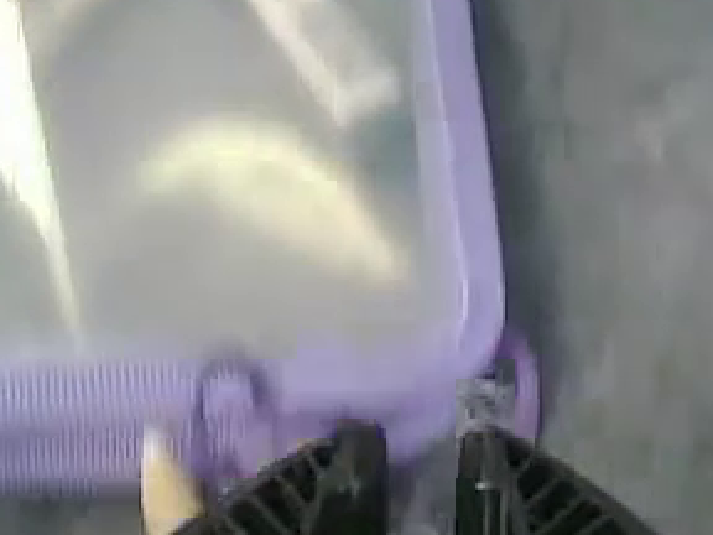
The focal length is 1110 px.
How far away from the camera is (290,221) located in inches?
9.61

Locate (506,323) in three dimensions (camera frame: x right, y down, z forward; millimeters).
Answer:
(31, 12, 232)

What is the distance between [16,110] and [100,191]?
0.096ft

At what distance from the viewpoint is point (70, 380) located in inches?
8.01

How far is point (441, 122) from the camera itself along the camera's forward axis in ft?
0.77

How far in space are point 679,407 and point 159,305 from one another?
110 mm

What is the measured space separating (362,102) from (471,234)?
51 millimetres

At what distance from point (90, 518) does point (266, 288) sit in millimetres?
57

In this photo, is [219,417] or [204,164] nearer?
[219,417]

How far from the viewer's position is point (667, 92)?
245 mm

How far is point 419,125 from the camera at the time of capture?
24.7cm

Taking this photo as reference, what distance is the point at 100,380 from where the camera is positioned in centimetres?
20.3

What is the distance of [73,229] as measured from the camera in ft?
0.82

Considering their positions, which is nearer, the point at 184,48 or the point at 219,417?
the point at 219,417

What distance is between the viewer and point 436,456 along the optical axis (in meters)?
0.22

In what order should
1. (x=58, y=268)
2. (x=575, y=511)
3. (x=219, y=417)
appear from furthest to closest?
1. (x=58, y=268)
2. (x=219, y=417)
3. (x=575, y=511)

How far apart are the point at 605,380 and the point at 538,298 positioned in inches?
0.87

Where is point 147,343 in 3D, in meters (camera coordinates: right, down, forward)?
(-0.043, 0.016, 0.238)

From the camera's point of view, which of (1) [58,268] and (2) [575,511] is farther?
(1) [58,268]

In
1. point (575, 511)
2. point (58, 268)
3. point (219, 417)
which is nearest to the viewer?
point (575, 511)

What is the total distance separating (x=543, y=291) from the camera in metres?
0.23

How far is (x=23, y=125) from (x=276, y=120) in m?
0.06

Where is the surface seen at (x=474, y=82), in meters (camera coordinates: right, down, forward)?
(0.025, -0.040, 0.239)
